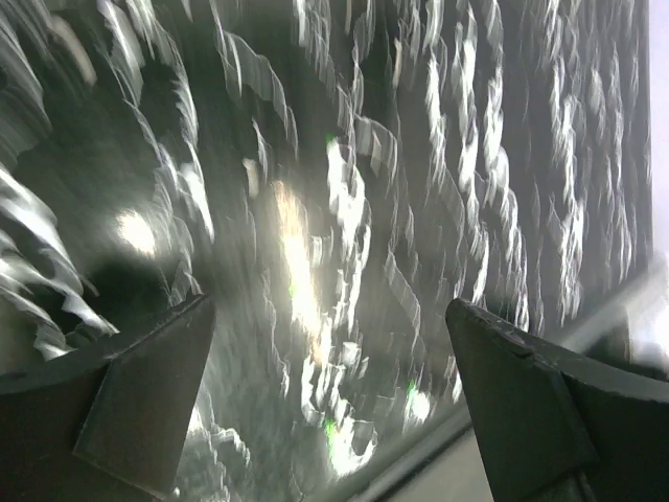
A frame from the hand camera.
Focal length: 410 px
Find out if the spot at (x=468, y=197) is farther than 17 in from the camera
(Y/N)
N
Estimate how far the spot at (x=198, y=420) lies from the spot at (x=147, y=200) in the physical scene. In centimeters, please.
10.7 cm
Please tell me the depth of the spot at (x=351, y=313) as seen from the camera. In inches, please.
9.9 in
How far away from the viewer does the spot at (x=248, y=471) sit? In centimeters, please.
21.5 cm
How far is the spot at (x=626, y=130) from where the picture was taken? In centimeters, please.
52.3 cm
